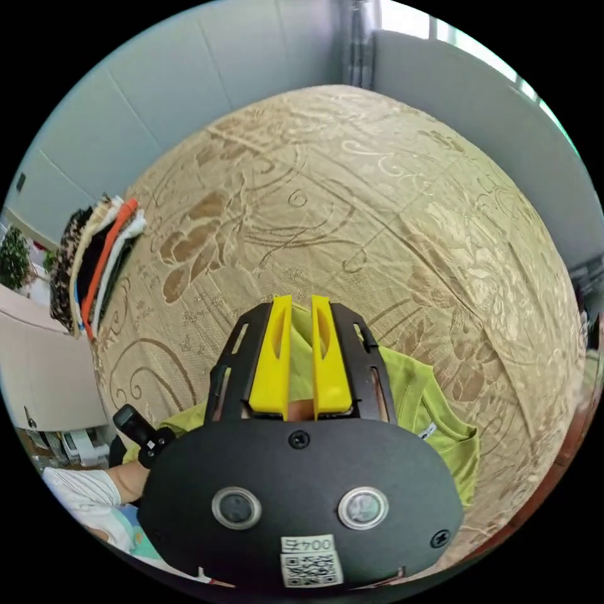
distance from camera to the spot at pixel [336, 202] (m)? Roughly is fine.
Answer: 0.30 m
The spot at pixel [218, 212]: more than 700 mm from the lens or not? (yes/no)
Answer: No
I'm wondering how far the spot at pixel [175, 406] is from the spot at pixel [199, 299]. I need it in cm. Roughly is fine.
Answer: 19 cm
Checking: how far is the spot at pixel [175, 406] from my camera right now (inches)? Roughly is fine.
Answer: 9 in
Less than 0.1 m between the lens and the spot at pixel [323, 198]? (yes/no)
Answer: No
